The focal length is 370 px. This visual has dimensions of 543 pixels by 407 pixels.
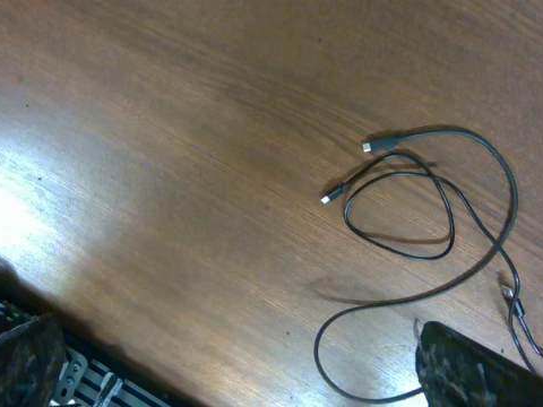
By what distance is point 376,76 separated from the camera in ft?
1.182

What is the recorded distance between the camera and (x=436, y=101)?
35.9 cm

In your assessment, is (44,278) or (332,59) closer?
(332,59)

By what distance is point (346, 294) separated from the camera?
384 millimetres

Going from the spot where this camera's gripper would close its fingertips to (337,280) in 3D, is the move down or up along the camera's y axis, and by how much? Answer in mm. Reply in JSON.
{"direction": "down", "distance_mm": 45}

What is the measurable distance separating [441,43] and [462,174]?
125mm

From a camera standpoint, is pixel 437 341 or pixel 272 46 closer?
pixel 437 341

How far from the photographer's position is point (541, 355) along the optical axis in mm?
375

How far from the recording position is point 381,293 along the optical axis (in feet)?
1.252

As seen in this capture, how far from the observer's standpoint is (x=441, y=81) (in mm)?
357

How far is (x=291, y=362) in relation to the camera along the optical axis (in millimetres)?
396

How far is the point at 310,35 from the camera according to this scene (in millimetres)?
360

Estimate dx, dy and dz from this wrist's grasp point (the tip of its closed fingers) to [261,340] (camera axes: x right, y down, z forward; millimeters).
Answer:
(-3, 114, 301)

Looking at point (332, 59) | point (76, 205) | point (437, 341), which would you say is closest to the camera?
point (437, 341)

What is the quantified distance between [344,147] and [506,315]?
22.9 cm

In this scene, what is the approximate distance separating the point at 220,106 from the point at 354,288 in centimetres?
23.2

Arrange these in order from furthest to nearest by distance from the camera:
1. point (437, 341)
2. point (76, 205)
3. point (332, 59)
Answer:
point (76, 205) → point (332, 59) → point (437, 341)

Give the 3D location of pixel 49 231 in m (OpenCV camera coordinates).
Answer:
(-0.254, 0.032, 0.400)

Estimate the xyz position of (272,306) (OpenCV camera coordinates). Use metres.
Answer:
(0.000, 0.110, 0.391)

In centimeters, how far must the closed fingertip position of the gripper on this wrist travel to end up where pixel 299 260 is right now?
29.3

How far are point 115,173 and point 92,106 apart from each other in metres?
0.076

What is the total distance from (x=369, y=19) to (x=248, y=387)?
399mm

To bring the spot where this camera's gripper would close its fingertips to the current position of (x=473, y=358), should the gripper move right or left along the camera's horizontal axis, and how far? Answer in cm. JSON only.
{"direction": "right", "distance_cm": 4.8}

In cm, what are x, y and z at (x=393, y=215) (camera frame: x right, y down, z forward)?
(11.9, 1.2, 37.2)

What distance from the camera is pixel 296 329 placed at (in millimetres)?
392

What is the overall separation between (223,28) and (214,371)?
0.365 meters
